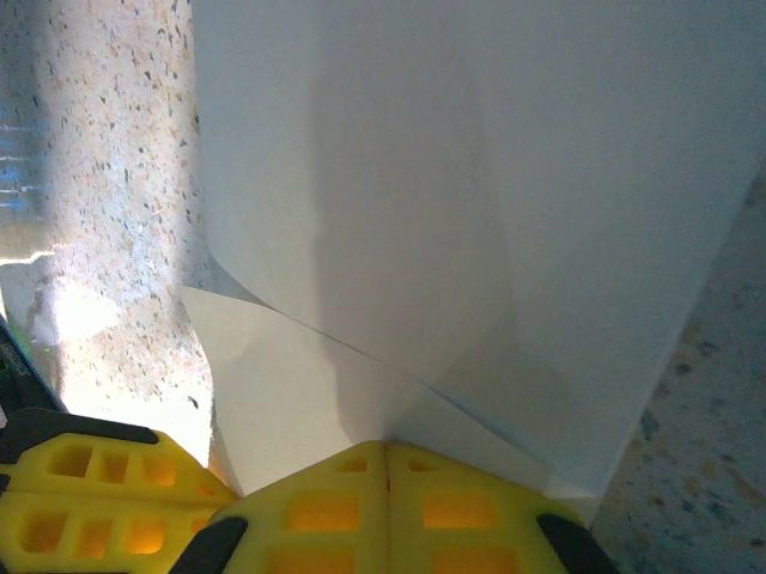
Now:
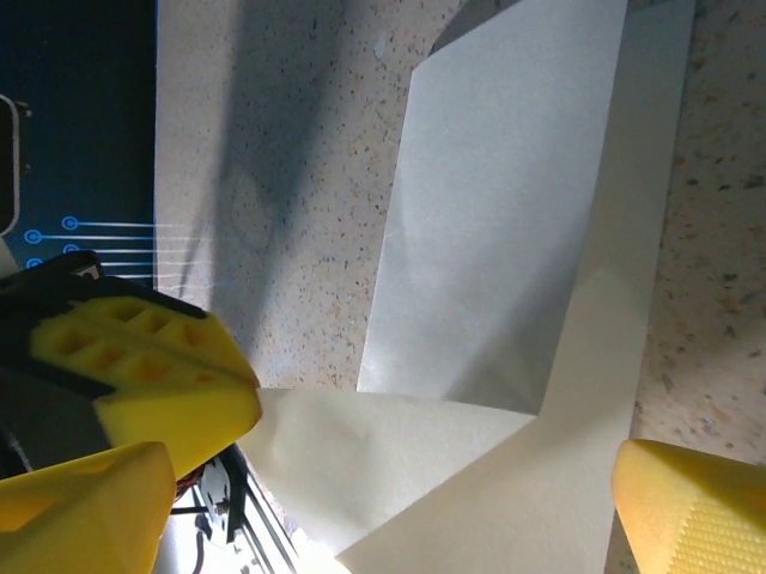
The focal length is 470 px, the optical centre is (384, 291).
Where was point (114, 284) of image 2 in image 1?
moved
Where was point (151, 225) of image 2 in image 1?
out of view
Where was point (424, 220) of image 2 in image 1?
[219, 99]
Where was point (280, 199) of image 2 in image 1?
[21, 63]
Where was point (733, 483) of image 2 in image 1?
on the gripper
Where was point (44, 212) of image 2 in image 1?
out of view
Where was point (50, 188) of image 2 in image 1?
out of view
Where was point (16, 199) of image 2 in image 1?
moved
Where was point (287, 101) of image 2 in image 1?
out of view
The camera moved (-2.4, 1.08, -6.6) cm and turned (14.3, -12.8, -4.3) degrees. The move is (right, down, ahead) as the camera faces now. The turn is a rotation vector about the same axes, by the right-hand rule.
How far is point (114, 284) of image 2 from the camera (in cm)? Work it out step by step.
Same point in image 1: it moved, so can't triangulate
Estimated depth ≈ 15.9 cm
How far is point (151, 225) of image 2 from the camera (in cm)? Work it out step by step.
Same point in image 1: out of view, so can't triangulate
Estimated depth ≈ 63.2 cm
